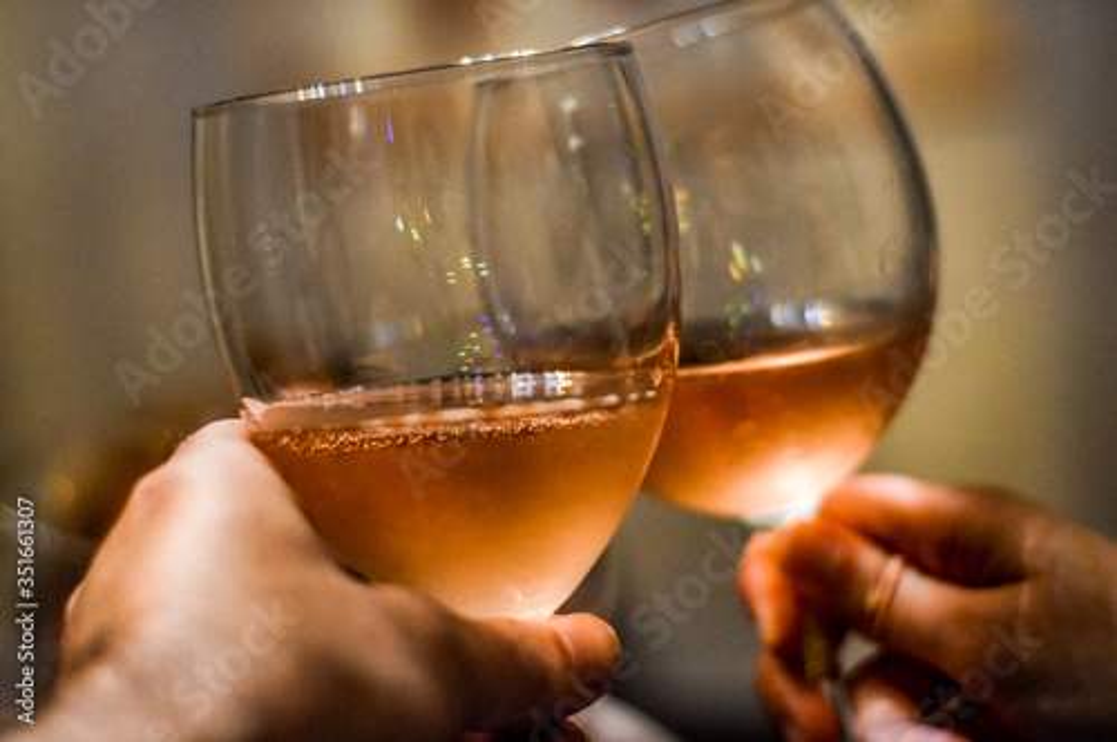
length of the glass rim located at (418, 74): 71 millimeters
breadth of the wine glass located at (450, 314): 72 millimeters
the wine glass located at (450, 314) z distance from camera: 299 millimeters
